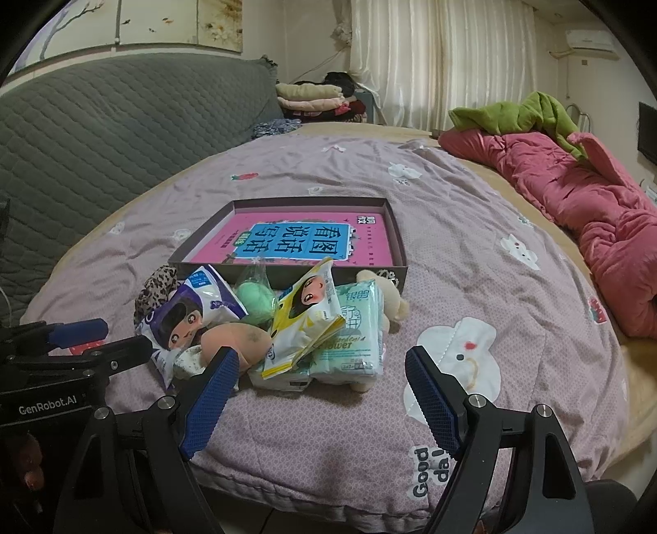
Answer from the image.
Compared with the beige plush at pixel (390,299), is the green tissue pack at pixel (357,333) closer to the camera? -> Yes
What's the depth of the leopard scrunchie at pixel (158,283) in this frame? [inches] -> Around 9.0 inches.
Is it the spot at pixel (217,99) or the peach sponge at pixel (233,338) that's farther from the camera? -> The more distant is the spot at pixel (217,99).
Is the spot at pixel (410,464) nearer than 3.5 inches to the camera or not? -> No
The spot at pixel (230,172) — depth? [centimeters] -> Close to 66.4 centimeters.
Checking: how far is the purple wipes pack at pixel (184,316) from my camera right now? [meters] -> I'd say 0.194 meters.
